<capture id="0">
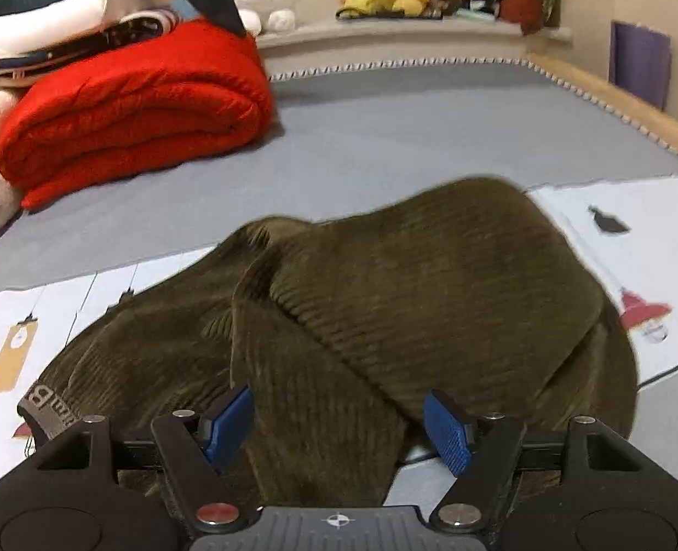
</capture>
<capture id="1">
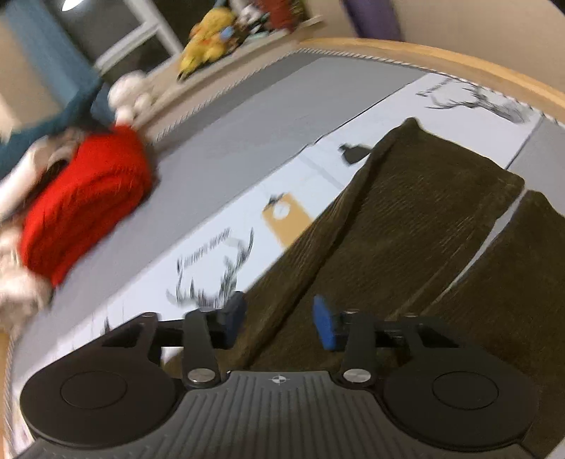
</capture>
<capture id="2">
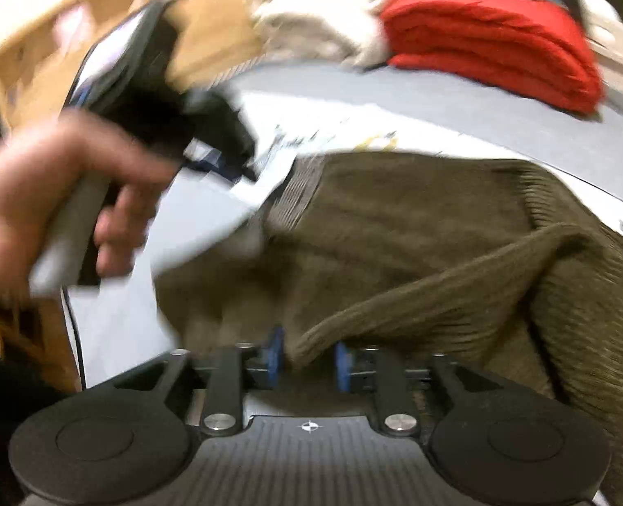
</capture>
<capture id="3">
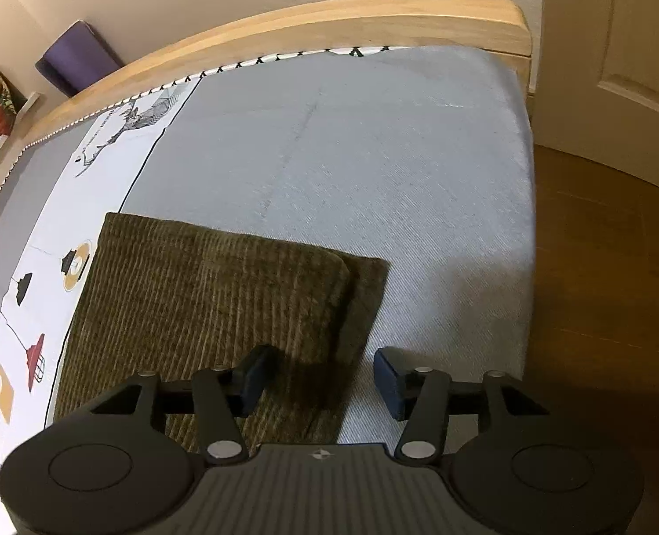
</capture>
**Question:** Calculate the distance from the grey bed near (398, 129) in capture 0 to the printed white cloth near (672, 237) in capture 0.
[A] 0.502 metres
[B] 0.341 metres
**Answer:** [A]

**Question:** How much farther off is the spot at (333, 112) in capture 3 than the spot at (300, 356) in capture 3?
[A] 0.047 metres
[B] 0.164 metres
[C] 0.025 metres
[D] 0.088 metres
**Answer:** [D]

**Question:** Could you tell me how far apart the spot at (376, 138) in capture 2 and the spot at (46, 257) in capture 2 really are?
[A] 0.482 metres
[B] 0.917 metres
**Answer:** [A]

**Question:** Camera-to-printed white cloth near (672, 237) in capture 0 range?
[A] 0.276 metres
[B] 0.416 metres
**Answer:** [B]

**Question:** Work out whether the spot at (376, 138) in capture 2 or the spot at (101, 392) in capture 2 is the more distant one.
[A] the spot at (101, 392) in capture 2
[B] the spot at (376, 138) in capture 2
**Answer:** [B]

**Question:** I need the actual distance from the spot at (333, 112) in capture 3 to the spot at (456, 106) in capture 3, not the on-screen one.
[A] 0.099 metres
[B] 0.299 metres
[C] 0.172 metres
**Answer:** [A]

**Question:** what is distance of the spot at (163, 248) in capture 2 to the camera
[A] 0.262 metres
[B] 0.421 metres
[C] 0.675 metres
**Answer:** [B]

